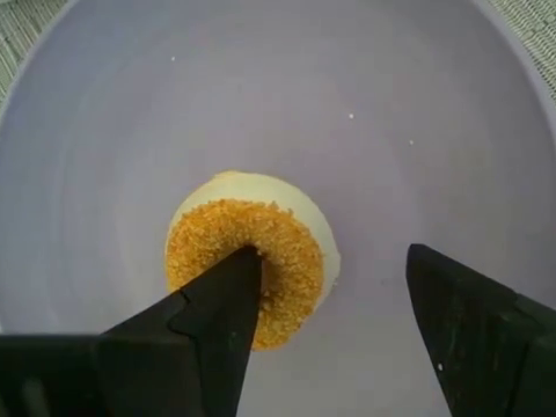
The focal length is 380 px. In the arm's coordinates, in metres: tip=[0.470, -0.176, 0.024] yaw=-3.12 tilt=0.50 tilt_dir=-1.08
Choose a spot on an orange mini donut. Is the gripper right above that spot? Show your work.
Orange mini donut: pixel (291, 257)
Going straight down, the gripper lands at: (335, 273)
Offset right in the picture ≈ -0.010 m
Offset up in the picture ≈ 0.005 m
Picture right, in the arm's axes = (cos(yaw), sin(yaw)) = (cos(-3.12), sin(-3.12)) = (-1.000, -0.022)
Picture up, in the arm's axes = (-sin(yaw), cos(yaw)) = (0.022, -1.000)
Move = offset right × picture right + offset up × picture up = -0.010 × (-1.000, -0.022) + 0.005 × (0.022, -1.000) = (0.010, -0.005) m
Goal = tip + move = (0.470, -0.176) + (0.010, -0.005) = (0.480, -0.181) m
Distance to move = √(0.010² + (-0.005)²) = 0.011 m
Lined up (within 0.02 m)? 0.011 < 0.02, so yes
